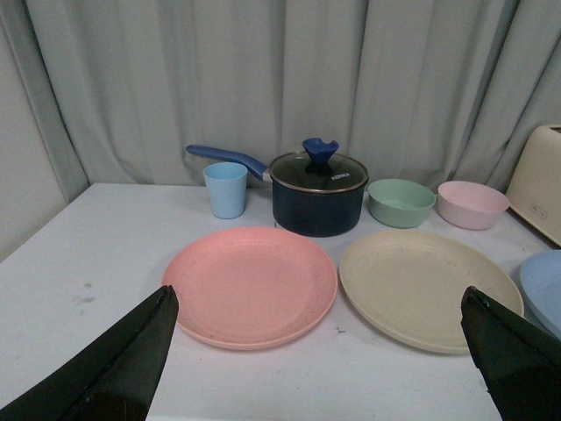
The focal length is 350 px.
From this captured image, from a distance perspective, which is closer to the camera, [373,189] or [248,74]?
[248,74]

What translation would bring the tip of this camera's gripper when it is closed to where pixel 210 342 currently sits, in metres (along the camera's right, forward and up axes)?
(-0.084, 0.275, -0.115)

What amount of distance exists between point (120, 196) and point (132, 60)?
10.26 inches

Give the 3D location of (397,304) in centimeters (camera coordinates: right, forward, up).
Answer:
(14.8, 44.1, -11.2)

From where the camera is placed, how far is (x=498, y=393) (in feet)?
0.279

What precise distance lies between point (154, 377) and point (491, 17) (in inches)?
25.80

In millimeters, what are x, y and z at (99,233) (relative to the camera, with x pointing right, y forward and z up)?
(-303, 584, -30)

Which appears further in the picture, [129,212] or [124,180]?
[124,180]

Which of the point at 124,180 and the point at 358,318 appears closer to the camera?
the point at 358,318

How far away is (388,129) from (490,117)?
0.177 metres

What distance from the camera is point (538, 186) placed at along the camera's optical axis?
1.949 ft

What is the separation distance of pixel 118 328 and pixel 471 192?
72.5 cm

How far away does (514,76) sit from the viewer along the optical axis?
57.1cm

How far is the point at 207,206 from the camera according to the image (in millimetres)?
665

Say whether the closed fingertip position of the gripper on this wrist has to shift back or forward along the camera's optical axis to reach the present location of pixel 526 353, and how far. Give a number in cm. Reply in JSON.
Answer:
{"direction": "back", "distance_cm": 2.6}

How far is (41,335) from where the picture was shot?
403mm

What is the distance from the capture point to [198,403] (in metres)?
0.335

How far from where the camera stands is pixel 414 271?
49.9 cm

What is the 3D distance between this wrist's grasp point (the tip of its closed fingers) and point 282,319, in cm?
33.8

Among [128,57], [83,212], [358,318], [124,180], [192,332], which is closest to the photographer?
[192,332]

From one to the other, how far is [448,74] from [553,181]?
24.5cm

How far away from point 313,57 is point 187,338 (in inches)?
18.11

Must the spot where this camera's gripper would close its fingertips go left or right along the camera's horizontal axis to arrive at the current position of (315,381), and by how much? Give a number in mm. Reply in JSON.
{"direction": "right", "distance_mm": 27}

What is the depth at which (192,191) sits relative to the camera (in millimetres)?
716

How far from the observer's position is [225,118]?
627 millimetres

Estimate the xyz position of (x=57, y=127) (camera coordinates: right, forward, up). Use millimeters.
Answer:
(-399, 621, 158)

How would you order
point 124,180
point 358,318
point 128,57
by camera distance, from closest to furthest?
1. point 358,318
2. point 128,57
3. point 124,180
